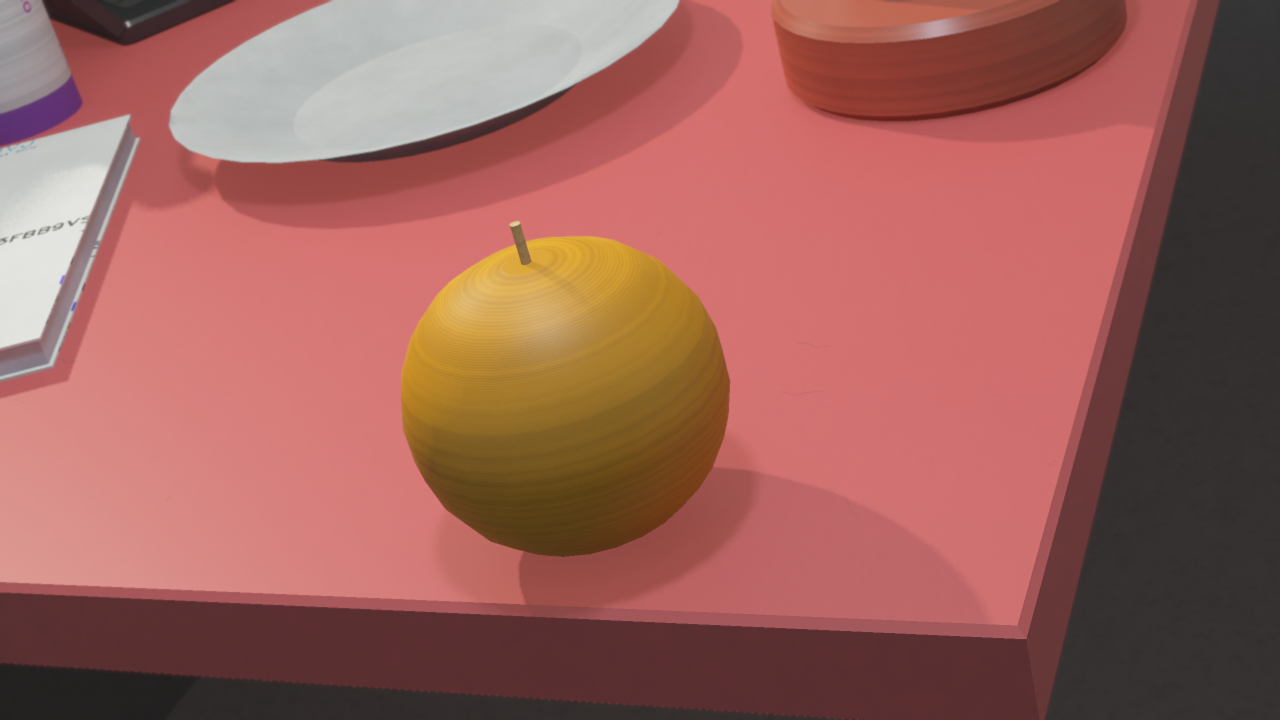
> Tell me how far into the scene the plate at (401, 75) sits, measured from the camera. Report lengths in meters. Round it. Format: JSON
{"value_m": 0.78}
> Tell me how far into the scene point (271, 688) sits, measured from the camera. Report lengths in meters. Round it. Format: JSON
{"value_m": 1.47}
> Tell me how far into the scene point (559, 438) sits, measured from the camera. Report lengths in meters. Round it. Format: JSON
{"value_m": 0.40}
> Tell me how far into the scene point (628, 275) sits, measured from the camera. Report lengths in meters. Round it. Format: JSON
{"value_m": 0.42}
